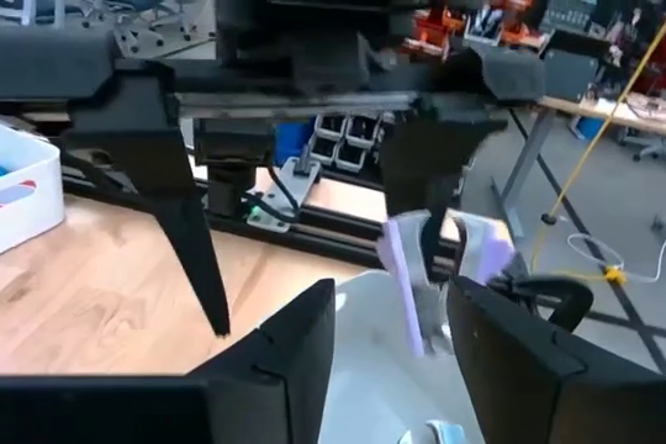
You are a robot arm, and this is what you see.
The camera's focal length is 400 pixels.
Operator: Is the white bin at (17, 217) further left than the gripper is? Answer in JSON.
Robot: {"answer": true}
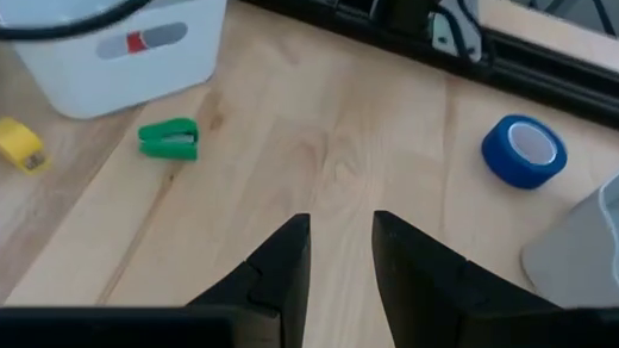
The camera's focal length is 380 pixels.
Operator: Is the blue tape roll at (524, 154) further left than the gripper is? Answer in JSON.
Robot: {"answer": false}
